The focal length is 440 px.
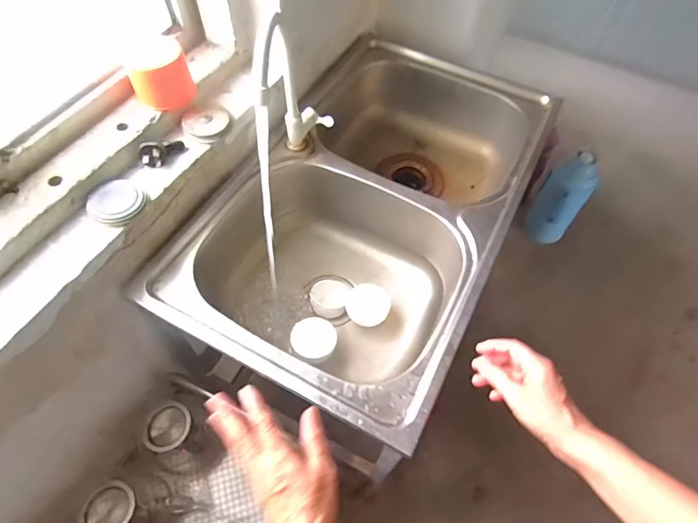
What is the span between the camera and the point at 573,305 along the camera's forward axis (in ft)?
5.463

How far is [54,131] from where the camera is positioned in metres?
0.656

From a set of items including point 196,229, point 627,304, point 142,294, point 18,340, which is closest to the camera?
point 18,340

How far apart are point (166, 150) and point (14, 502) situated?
633 mm

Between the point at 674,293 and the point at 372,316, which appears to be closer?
the point at 372,316

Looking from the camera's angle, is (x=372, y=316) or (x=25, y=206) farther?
(x=372, y=316)

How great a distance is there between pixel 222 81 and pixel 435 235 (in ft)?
1.593

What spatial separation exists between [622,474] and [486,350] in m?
0.178

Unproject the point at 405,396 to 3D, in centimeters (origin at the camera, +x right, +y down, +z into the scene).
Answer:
(7.8, 18.6, 60.4)

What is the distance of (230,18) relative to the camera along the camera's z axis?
757 millimetres

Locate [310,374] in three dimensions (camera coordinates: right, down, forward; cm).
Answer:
(-5.3, 15.9, 61.8)

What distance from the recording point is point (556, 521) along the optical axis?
1.164m

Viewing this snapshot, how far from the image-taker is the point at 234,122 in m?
0.764

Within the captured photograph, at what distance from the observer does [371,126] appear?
43.15 inches

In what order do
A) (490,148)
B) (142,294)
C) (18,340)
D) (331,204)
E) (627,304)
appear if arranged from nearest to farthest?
(18,340) < (142,294) < (331,204) < (490,148) < (627,304)

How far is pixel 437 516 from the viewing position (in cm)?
129.6

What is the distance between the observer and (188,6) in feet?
2.510

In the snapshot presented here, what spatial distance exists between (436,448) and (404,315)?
0.708m

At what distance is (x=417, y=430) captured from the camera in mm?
567

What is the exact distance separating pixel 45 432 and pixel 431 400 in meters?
0.556

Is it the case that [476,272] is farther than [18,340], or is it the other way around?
[476,272]

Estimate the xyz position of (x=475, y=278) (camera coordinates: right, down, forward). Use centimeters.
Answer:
(20.4, 2.8, 70.1)

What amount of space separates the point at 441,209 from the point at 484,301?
1.067 m
